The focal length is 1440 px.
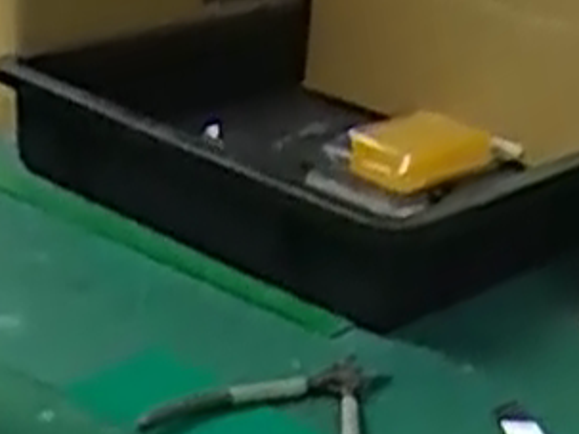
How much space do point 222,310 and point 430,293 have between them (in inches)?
5.59

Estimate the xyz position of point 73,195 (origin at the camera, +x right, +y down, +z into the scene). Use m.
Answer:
(-0.140, -0.013, 0.940)

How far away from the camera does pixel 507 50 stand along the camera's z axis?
1186 mm

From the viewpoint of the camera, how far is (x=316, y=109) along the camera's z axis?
46.50 inches

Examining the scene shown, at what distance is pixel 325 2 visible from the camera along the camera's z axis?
120.5 cm

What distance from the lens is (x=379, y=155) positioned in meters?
1.032

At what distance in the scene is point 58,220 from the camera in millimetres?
918

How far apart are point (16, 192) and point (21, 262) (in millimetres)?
77

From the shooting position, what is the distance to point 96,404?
0.725m

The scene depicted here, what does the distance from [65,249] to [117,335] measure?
11.3 cm

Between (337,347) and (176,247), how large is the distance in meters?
0.139

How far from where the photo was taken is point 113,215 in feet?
2.993

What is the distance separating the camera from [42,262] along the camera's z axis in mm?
893

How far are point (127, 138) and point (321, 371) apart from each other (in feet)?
0.704

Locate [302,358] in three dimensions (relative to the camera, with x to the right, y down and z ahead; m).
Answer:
(0.007, 0.077, 0.781)

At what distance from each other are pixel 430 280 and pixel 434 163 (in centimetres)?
17.7

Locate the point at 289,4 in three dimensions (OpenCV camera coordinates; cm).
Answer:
(0.0, -17.5, 119.8)

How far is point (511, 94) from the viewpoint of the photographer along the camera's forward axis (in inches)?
47.60
